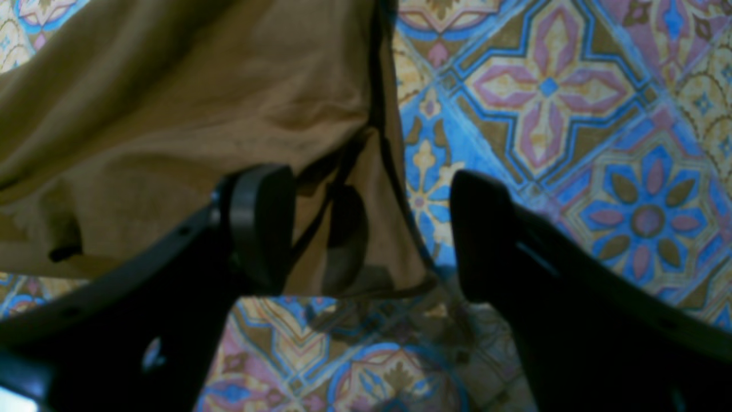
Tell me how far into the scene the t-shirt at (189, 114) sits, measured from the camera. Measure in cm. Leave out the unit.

16.5

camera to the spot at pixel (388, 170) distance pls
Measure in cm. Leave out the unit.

17.4

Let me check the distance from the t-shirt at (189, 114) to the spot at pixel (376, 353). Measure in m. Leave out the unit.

0.174

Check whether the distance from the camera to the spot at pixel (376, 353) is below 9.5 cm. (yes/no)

no

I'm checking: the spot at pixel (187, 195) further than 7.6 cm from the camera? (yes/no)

yes

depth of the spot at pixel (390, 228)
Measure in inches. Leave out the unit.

6.5

